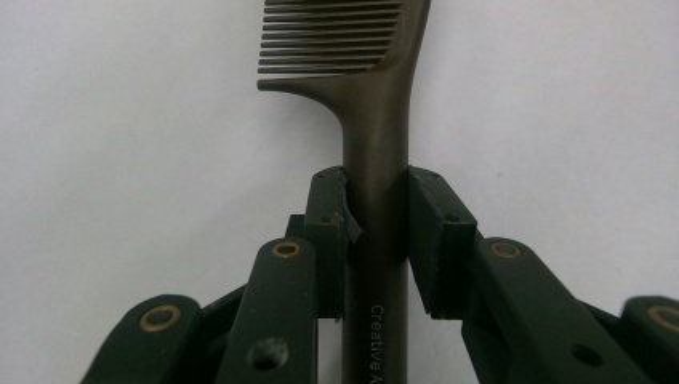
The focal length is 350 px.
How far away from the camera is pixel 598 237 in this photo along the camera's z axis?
4.90 inches

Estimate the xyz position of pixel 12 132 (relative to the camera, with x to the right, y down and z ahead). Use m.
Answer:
(-0.123, -0.023, 0.129)

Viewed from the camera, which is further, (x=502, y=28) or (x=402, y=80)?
(x=502, y=28)

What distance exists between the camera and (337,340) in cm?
11.1

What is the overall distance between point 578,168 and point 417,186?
8.1 cm

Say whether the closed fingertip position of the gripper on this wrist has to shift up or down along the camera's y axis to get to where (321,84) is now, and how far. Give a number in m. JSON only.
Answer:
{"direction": "up", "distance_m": 0.030}

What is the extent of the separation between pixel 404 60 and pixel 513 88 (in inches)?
2.61

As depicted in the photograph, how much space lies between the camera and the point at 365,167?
8.9cm

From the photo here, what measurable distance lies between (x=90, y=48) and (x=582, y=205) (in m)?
0.20

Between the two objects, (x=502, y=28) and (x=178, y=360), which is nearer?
(x=178, y=360)

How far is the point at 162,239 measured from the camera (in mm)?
124

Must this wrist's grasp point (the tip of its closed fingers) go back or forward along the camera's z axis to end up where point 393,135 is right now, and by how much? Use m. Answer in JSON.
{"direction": "back", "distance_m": 0.023}

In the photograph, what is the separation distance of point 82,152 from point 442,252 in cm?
13.3

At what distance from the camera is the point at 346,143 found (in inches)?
3.60

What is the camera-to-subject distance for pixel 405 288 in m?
0.09

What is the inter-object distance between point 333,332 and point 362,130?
0.07 metres

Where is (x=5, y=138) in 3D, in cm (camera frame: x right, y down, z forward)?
(-12.5, -2.0, 12.9)

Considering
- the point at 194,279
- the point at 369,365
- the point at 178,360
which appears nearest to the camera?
the point at 178,360

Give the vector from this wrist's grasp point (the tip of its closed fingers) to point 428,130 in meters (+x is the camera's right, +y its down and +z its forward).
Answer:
(0.023, -0.025, 0.018)

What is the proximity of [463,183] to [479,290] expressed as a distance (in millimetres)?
65

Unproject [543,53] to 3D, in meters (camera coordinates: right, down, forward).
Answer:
(0.079, -0.054, 0.133)

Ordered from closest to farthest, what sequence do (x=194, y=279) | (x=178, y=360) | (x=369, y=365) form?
(x=178, y=360) → (x=369, y=365) → (x=194, y=279)

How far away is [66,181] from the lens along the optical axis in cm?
12.7

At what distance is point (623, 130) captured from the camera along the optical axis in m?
0.13

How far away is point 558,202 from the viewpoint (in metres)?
0.13

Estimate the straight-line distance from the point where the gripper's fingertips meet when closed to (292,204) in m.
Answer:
0.03

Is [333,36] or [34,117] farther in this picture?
[34,117]
